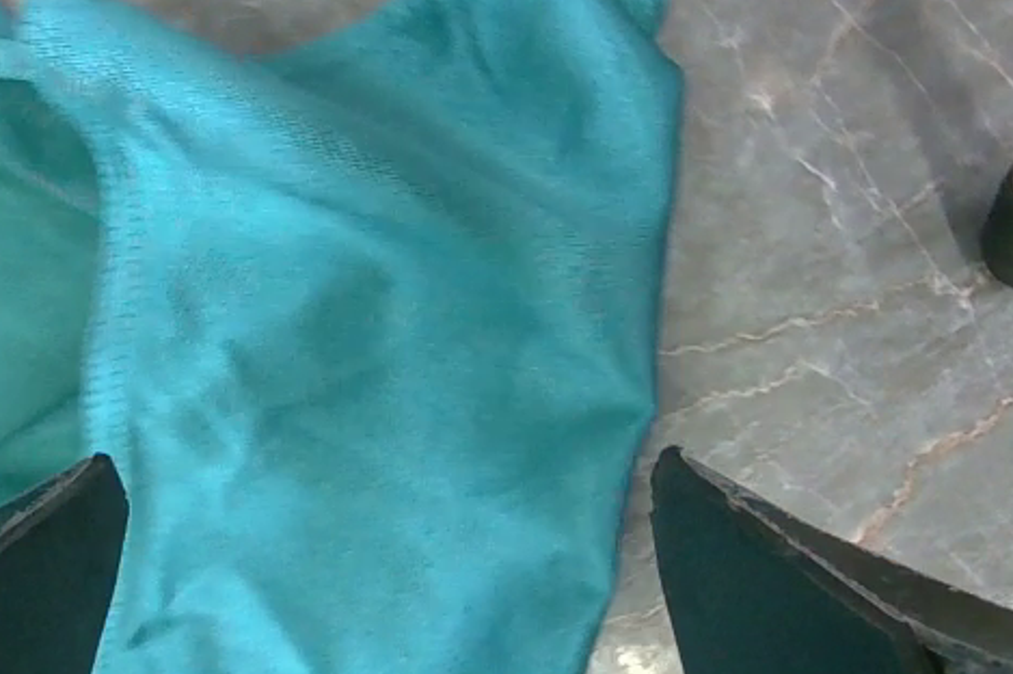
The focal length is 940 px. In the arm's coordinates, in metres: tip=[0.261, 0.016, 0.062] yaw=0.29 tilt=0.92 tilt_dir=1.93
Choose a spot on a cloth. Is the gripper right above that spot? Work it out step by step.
Cloth: at (344, 251)
Going straight down, the gripper lands at: (412, 456)
Error right in the picture ≈ -0.012 m
Error up in the picture ≈ 0.042 m
Picture right, in the arm's axes = (cos(yaw), sin(yaw)) = (cos(0.29), sin(0.29)) = (0.958, 0.286)
Picture up, in the arm's axes = (-sin(yaw), cos(yaw)) = (-0.286, 0.958)
Move = error right × picture right + error up × picture up = -0.012 × (0.958, 0.286) + 0.042 × (-0.286, 0.958) = (-0.024, 0.037) m
Target = tip + move = (0.261, 0.016) + (-0.024, 0.037) = (0.237, 0.053) m
Distance to move = √((-0.024)² + 0.037²) = 0.044 m
Lined up (within 0.02 m)? 0.044 ≥ 0.02, so no
